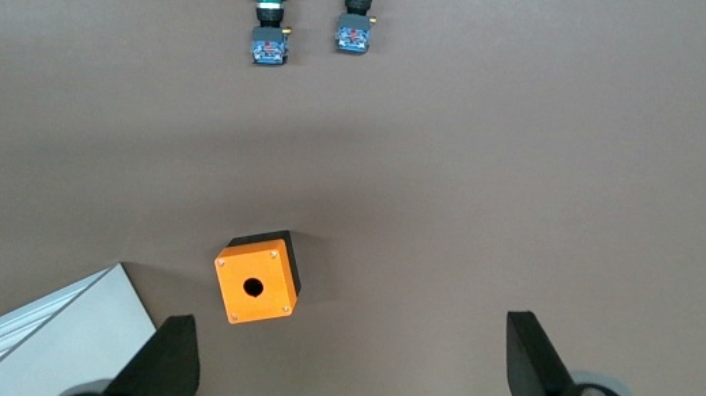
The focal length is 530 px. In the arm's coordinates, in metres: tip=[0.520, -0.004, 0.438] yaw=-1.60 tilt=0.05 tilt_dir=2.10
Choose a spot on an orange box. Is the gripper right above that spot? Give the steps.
Orange box: at (258, 278)
Spot straight below the gripper: (391, 127)
Offset right in the picture ≈ -0.144 m
Offset up in the picture ≈ -0.157 m
Picture right, in the arm's axes = (cos(yaw), sin(yaw)) = (cos(-1.60), sin(-1.60)) = (-0.029, -1.000)
Picture up, in the arm's axes = (-sin(yaw), cos(yaw)) = (1.000, -0.029)
Move = offset right × picture right + offset up × picture up = -0.144 × (-0.029, -1.000) + (-0.157) × (1.000, -0.029) = (-0.153, 0.149) m
New position = tip + move = (0.520, -0.004) + (-0.153, 0.149) = (0.367, 0.145) m
Length of the move = √((-0.153)² + 0.149²) = 0.214 m
Lined up (within 0.02 m)? 0.214 ≥ 0.02, so no
